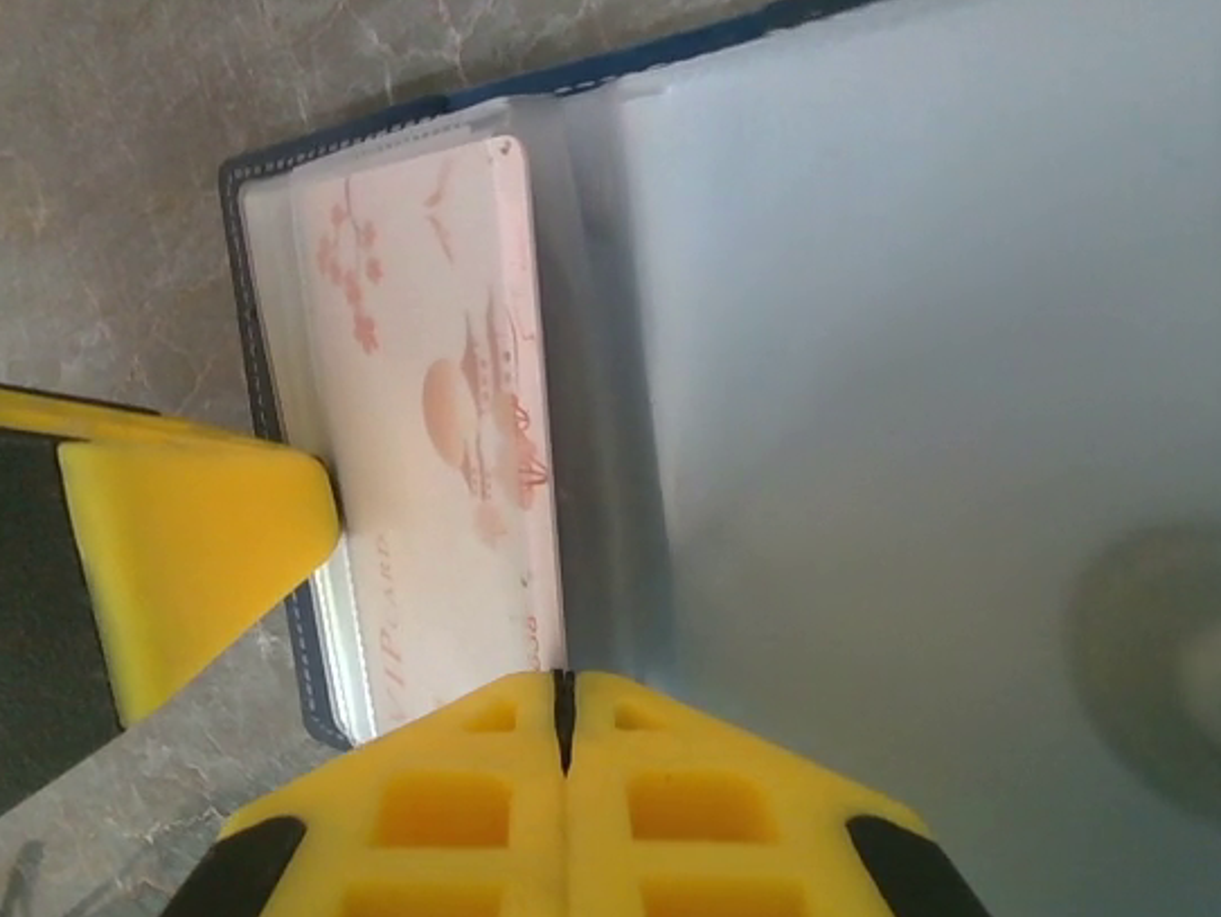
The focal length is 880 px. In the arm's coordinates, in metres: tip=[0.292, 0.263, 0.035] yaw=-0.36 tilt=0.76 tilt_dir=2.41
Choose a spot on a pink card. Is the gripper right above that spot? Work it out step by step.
Pink card: pixel (415, 248)
Where the gripper would land: (673, 656)
Offset right in the image ≈ -0.027 m
Offset up in the image ≈ 0.048 m
Image right, in the arm's axes = (cos(yaw), sin(yaw)) = (cos(-0.36), sin(-0.36)) = (0.936, -0.352)
Image up, in the arm's axes = (-sin(yaw), cos(yaw)) = (0.352, 0.936)
Move = offset right × image right + offset up × image up = -0.027 × (0.936, -0.352) + 0.048 × (0.352, 0.936) = (-0.008, 0.054) m
Target = tip + move = (0.292, 0.263) + (-0.008, 0.054) = (0.284, 0.317) m
Length of the move = √((-0.008)² + 0.054²) = 0.055 m
Lined up (within 0.02 m)? 0.055 ≥ 0.02, so no
